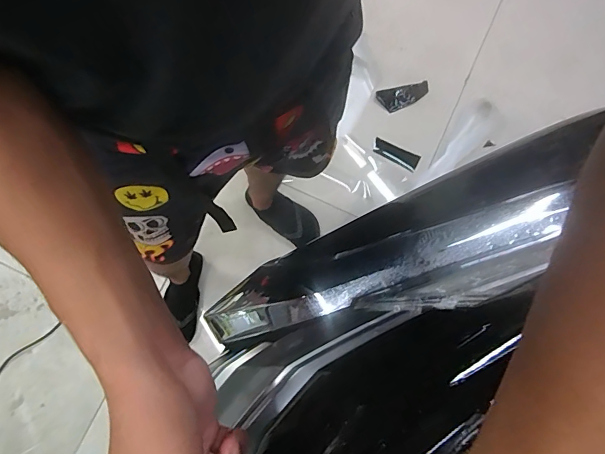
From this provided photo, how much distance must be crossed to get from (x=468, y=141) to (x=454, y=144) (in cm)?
4.2

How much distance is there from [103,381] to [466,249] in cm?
30.2

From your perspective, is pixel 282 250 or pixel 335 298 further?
pixel 282 250

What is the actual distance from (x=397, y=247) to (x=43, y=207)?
29.3 cm

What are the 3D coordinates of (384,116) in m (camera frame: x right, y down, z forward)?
(0.277, -0.375, 1.445)

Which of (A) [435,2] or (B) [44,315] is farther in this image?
(A) [435,2]

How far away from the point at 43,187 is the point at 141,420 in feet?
0.525

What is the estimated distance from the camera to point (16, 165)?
10.87 inches

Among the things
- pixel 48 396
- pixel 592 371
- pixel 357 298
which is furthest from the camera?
pixel 48 396

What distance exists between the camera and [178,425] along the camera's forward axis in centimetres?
24.7

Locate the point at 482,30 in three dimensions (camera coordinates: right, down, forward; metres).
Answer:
(0.650, -0.711, 1.542)

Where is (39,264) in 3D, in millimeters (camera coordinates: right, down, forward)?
(-168, 24, 273)

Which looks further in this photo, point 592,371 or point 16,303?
point 16,303

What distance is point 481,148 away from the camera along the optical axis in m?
1.398

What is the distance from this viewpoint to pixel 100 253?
275mm

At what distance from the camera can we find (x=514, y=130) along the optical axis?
1403mm

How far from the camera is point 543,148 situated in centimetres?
67.4

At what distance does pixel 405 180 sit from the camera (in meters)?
1.413

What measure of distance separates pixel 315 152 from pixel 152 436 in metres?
0.537

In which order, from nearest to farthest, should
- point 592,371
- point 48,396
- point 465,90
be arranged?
point 592,371 < point 48,396 < point 465,90

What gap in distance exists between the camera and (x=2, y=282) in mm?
1357

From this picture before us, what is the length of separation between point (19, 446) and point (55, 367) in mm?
224

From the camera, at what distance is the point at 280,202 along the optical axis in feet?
4.389
